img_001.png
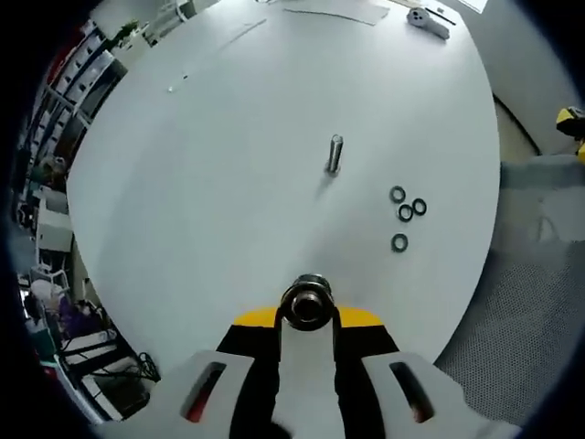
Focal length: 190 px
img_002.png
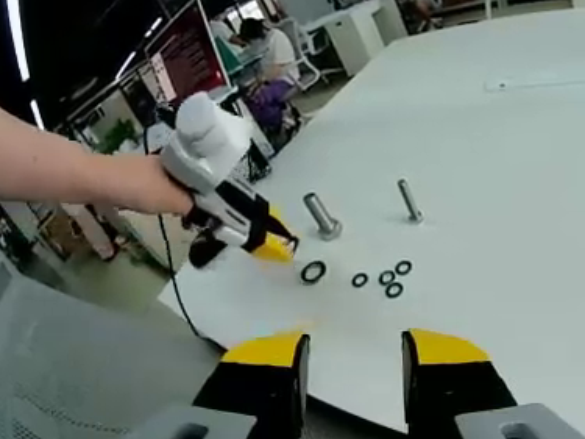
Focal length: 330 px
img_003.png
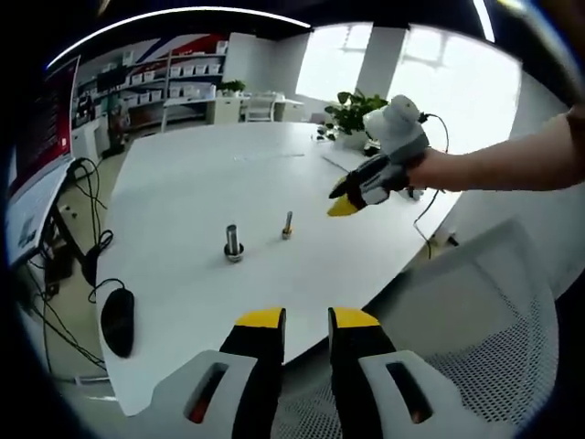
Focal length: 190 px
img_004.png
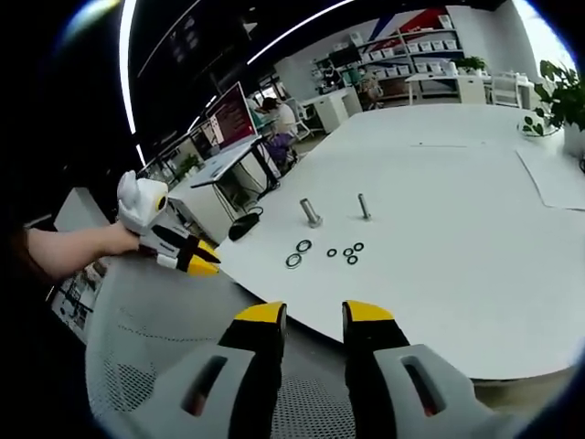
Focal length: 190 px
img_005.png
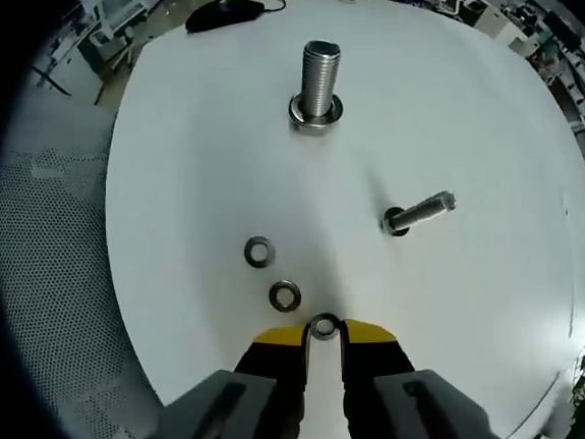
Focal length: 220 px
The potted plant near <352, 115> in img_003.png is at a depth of 37.7 inches.
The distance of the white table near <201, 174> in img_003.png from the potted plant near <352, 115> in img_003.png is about 34.2 inches.
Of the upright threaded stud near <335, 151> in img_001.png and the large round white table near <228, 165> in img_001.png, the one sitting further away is the large round white table.
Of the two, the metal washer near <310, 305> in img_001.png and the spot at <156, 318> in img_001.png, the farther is the spot at <156, 318> in img_001.png.
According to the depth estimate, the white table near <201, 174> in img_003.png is 20.4 inches from the camera.
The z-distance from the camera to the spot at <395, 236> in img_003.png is 18.7 inches.
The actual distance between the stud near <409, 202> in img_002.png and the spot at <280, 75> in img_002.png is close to 124.9 inches.
